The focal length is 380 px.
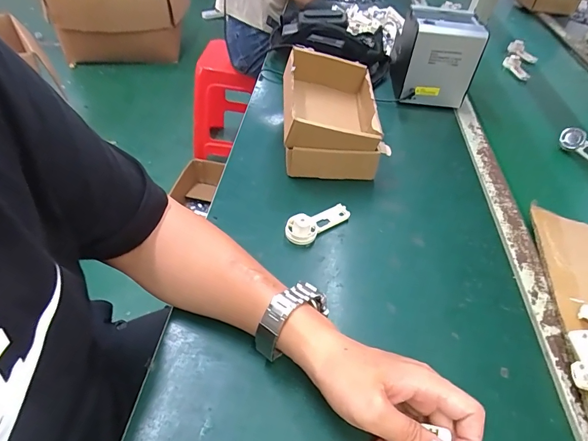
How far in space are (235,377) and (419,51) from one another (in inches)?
24.10

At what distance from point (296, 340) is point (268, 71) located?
611 mm

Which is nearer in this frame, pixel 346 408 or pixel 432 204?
pixel 346 408

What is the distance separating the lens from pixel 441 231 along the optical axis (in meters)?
0.503

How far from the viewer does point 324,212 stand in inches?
19.94

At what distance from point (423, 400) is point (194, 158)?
4.647 feet

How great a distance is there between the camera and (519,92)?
2.785 ft

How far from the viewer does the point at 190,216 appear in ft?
1.370

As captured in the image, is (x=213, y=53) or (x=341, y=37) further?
(x=213, y=53)

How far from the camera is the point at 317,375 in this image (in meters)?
0.302

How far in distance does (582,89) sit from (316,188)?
0.916 metres

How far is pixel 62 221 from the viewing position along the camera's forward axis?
0.994 ft

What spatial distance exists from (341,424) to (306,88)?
0.489 m

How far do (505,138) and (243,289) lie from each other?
0.662 metres

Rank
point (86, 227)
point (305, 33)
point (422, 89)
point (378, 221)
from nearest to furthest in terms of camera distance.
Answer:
point (86, 227), point (378, 221), point (422, 89), point (305, 33)

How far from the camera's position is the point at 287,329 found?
32.8 cm

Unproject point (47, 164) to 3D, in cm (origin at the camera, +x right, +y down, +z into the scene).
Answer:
(-17.5, -4.0, 27.4)

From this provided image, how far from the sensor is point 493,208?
0.553 m

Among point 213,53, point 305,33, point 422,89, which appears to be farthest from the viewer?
point 213,53

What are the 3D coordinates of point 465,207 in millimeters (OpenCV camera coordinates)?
(248, -19, 538)

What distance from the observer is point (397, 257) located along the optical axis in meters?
0.473

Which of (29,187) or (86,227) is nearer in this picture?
(29,187)

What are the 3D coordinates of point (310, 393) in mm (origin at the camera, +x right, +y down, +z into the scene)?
(16, 161, 353)
